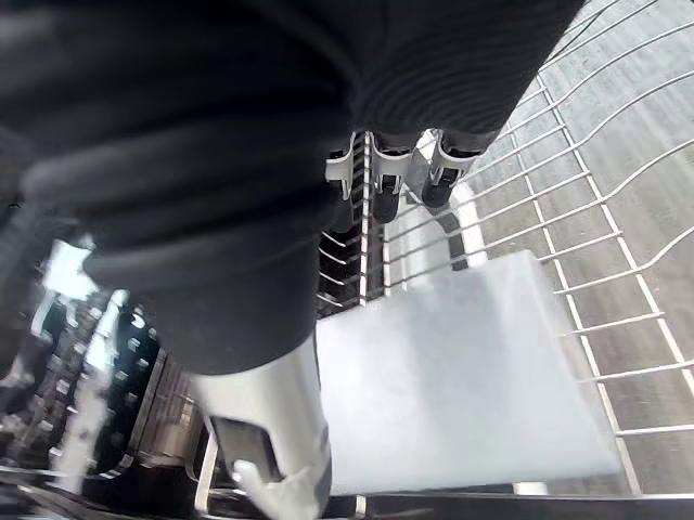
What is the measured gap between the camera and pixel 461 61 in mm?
59

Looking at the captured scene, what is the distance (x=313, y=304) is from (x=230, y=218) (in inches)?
1.09

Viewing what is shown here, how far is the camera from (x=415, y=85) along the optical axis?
2.48 inches

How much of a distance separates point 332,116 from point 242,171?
0.018 meters

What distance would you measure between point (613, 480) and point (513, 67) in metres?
0.137

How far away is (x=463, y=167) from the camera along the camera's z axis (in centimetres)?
14.4

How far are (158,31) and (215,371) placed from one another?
5.1cm

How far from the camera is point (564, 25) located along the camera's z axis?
0.199ft

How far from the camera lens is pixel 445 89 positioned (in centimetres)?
6.6

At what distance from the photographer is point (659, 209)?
529 mm

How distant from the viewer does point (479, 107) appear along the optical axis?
7.5 cm

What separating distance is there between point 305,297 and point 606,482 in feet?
0.452

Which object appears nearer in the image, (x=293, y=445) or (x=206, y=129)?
(x=206, y=129)

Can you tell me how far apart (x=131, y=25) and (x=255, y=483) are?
0.275 feet

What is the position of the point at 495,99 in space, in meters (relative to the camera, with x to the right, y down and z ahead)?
(0.035, -0.039, 0.073)

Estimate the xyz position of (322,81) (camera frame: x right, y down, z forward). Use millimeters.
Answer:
(-2, -28, 48)

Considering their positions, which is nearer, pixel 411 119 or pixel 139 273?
pixel 139 273

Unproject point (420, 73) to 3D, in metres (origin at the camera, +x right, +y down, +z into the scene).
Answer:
(0.015, -0.037, 0.060)

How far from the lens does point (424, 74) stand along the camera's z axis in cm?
6.1

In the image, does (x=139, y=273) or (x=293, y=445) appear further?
(x=293, y=445)

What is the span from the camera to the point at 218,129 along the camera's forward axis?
41 millimetres
